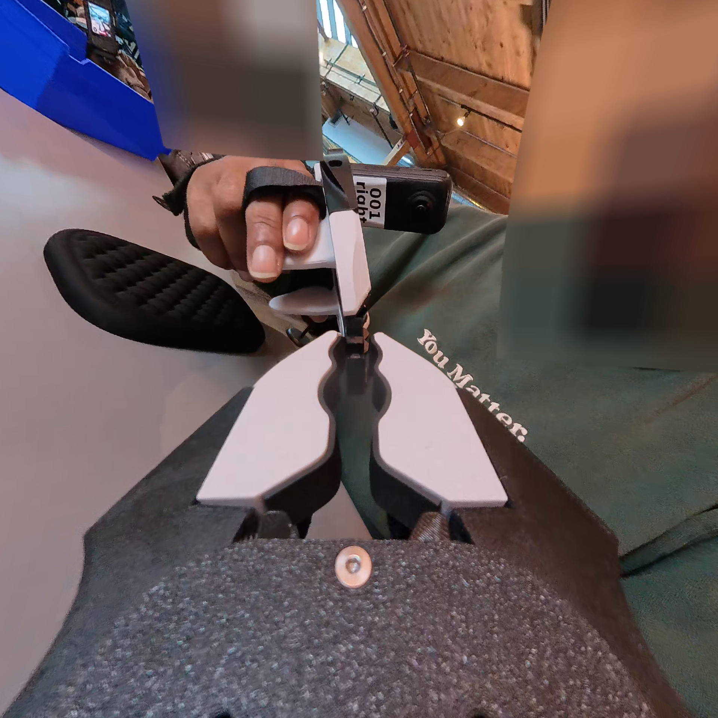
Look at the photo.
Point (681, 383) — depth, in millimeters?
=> 215 millimeters
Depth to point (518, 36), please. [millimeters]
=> 3090 millimeters
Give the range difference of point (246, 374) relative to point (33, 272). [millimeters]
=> 92 millimeters
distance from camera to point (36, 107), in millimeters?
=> 397 millimeters
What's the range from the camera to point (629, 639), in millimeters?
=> 45 millimeters
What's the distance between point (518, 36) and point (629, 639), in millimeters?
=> 4800 millimeters
